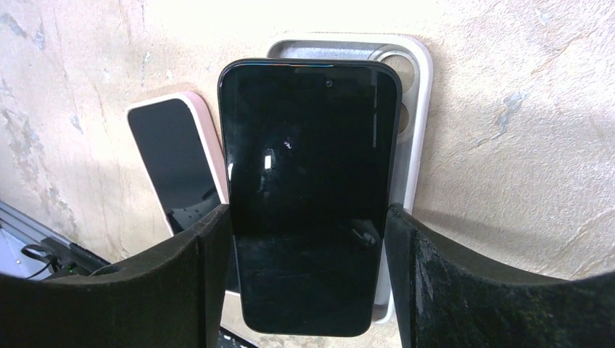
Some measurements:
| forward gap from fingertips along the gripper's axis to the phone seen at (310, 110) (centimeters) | 1.6 |
